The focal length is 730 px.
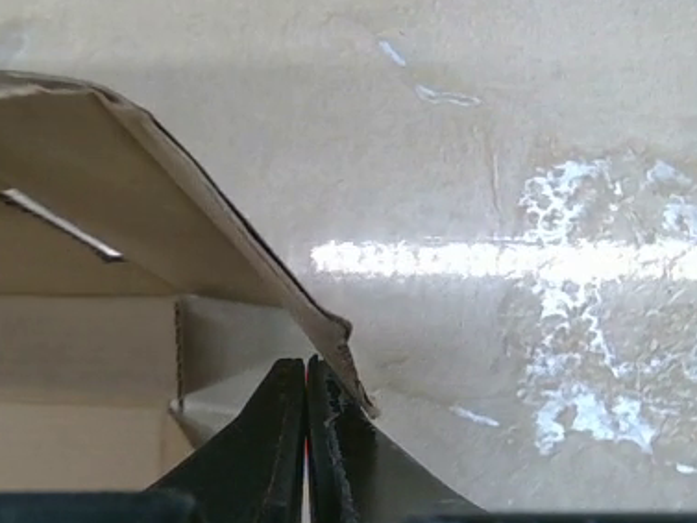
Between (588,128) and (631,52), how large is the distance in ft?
0.076

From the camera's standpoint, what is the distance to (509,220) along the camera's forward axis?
0.193 metres

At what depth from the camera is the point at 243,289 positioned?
18.3 cm

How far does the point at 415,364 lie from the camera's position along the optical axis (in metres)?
0.191

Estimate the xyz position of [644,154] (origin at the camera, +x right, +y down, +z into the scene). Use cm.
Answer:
(7.6, -2.8, 19.3)

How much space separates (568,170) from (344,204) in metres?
0.059

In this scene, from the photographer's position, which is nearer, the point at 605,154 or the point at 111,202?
the point at 111,202

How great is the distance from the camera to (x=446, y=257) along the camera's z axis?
0.634ft

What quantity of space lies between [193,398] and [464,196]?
9.0cm

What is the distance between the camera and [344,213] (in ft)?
0.642

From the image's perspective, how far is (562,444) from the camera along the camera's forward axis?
0.612 feet

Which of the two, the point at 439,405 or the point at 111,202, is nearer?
the point at 111,202

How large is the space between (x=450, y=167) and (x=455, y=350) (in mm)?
48

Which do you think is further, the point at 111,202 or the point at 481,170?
the point at 481,170

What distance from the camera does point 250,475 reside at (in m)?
0.084

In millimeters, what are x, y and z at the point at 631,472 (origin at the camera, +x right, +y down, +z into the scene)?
(71, 53, 185)

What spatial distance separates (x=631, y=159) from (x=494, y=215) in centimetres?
3.8

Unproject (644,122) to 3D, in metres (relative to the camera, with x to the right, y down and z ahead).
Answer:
(0.077, -0.036, 0.194)

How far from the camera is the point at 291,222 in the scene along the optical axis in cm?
19.6

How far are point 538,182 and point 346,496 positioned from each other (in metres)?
0.134

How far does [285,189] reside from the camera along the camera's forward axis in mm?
197
